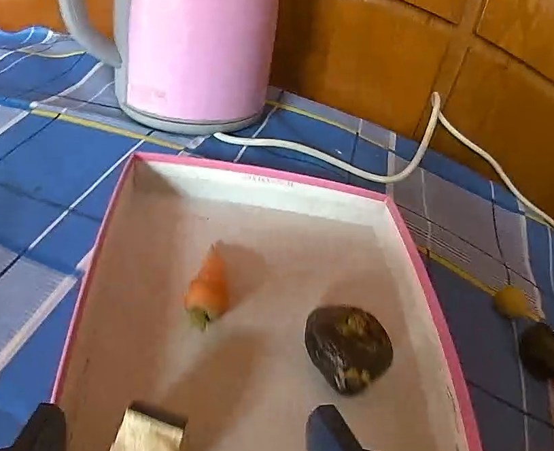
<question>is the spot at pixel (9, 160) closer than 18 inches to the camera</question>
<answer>Yes.</answer>
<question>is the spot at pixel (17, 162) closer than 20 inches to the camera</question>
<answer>Yes.</answer>
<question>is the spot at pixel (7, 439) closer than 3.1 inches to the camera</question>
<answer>No.</answer>
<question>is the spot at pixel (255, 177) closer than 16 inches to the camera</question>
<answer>Yes.</answer>
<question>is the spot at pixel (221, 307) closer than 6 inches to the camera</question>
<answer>No.</answer>
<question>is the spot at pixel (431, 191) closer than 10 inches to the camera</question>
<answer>No.</answer>
